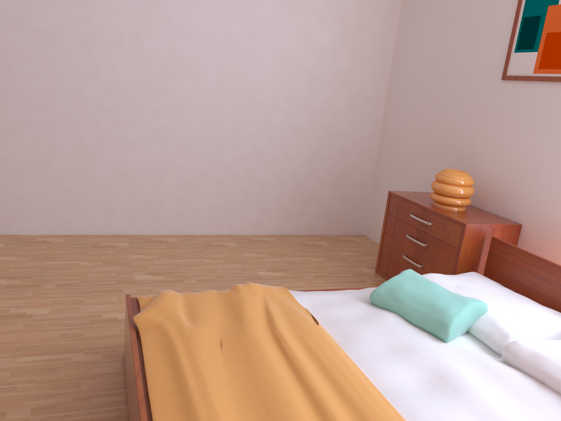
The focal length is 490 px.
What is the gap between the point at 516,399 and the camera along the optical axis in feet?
5.46

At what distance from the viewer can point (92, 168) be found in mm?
3580

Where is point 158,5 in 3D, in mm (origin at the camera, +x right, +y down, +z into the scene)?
(-867, -1452, 3439)

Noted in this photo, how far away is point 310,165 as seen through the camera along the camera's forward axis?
4.17 metres

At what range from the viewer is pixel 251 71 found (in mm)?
3785

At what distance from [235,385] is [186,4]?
288cm

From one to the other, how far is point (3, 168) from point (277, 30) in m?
2.24

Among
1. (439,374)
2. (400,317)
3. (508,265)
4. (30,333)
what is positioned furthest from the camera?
(508,265)

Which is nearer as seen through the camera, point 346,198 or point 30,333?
point 30,333

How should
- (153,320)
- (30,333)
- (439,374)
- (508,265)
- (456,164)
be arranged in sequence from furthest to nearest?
1. (456,164)
2. (508,265)
3. (30,333)
4. (153,320)
5. (439,374)

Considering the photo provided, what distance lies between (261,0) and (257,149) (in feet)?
3.70

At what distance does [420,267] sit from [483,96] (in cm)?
119

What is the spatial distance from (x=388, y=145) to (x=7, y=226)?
306 centimetres

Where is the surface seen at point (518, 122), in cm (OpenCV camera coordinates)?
(142, -53, 290)

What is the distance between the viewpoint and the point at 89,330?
236cm

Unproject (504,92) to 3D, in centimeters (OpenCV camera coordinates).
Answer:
(139, -73, 301)

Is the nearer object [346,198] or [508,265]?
[508,265]

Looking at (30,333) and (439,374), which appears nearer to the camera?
(439,374)

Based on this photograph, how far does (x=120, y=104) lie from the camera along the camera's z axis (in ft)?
11.6

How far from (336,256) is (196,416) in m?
2.60

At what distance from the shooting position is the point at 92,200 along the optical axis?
364cm

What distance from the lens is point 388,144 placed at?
4.20 meters

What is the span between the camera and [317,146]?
4.15 metres
